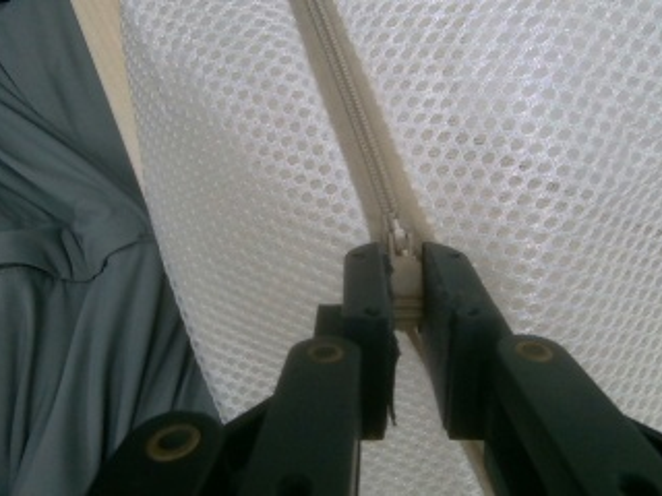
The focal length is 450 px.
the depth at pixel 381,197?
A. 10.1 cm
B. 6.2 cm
A
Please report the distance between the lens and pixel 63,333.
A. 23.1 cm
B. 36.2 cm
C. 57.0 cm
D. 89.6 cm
A
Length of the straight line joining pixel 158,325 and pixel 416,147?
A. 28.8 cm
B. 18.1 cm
B
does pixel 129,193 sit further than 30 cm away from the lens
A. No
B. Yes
A
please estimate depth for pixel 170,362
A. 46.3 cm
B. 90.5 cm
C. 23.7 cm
C
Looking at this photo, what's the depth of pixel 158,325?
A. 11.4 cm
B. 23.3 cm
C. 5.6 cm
B
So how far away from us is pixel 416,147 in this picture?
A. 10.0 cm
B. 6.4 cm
A
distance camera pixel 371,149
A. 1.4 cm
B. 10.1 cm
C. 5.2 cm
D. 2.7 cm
B
